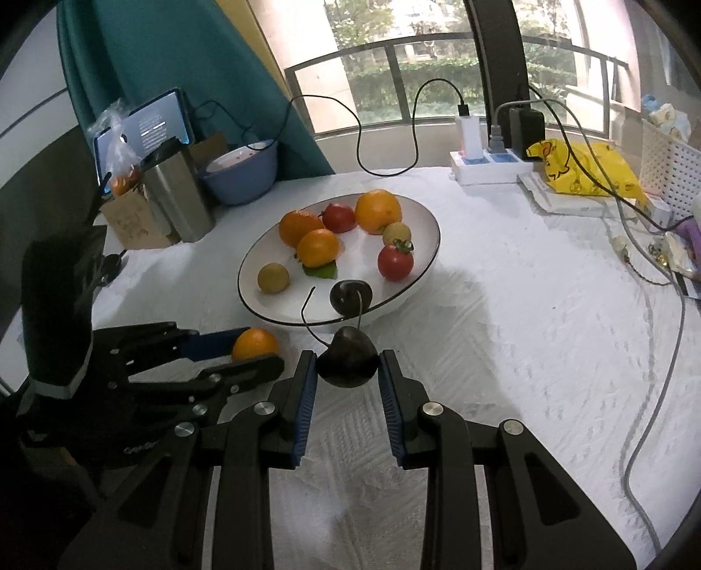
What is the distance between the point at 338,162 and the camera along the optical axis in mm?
1901

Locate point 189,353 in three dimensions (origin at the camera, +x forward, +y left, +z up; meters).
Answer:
(0.162, 0.109, -0.047)

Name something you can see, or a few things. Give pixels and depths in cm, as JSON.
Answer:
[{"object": "dark cherry", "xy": [347, 362], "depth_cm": 11.1}]

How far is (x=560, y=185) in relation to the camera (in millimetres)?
196

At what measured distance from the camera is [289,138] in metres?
0.388

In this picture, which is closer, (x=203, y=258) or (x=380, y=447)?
(x=380, y=447)

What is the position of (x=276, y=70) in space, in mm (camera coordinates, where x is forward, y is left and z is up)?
(321, 113, 347)

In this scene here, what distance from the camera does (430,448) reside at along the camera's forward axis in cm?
6.5

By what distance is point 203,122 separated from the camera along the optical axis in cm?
46.5

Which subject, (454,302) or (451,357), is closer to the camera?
(451,357)

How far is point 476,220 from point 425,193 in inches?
3.57

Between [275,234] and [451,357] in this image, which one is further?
[275,234]

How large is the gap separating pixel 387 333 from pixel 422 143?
175.5cm

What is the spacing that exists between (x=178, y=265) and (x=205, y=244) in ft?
0.174

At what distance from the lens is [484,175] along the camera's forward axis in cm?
28.6

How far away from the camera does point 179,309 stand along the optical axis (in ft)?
0.874

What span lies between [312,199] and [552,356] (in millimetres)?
350

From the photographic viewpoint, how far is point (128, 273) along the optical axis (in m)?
0.396
